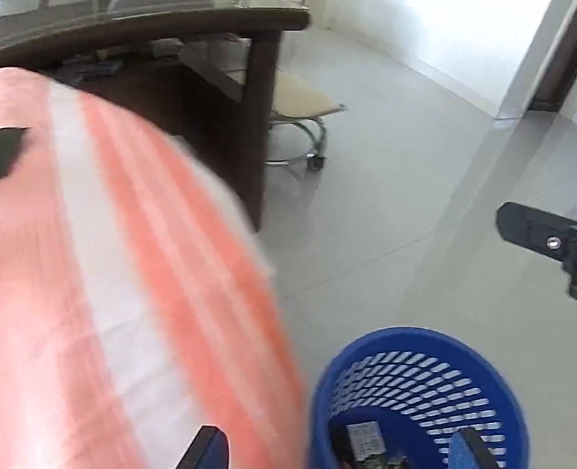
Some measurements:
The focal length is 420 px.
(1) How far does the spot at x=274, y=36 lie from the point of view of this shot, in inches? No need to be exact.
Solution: The depth is 25 inches.
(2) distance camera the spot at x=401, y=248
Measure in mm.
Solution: 963 millimeters or so.
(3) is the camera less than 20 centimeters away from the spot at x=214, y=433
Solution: Yes.
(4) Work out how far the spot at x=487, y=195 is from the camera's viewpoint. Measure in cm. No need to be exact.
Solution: 128 centimeters from the camera.
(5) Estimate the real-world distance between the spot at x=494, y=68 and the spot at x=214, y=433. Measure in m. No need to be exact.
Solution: Best guess: 2.27 meters.
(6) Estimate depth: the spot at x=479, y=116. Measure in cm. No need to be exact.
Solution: The camera is 192 centimeters from the spot at x=479, y=116.
